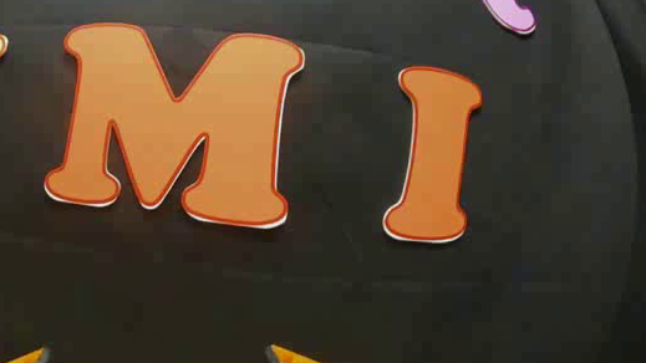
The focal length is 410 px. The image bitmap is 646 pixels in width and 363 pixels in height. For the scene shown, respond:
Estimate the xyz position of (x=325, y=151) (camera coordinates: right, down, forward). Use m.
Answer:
(0.005, -0.051, 0.601)

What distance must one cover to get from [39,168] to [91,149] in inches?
3.80

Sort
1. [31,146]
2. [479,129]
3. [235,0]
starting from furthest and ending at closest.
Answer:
[479,129]
[235,0]
[31,146]

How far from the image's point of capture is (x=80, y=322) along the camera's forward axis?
51.2 cm

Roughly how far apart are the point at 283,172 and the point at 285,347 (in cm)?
31.8

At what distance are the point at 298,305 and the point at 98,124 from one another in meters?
0.44

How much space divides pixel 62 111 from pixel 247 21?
1.099 feet

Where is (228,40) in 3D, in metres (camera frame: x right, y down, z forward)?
(-0.130, -0.245, 0.564)

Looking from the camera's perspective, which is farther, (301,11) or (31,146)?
(301,11)

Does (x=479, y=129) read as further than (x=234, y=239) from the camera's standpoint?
Yes

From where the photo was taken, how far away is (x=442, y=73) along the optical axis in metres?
0.66

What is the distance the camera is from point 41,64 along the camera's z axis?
49.4 centimetres

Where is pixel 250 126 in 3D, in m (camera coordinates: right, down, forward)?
(-0.102, -0.090, 0.565)

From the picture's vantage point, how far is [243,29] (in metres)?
0.58

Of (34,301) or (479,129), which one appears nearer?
(34,301)

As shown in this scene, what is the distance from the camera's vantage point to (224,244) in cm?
56.5

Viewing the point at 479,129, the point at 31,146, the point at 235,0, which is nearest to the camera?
the point at 31,146

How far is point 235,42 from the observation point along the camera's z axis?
567mm

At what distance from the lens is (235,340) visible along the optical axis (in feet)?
1.90

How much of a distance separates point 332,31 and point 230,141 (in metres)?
0.27

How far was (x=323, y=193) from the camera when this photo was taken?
601mm

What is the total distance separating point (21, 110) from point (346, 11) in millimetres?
572

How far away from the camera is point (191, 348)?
22.04 inches
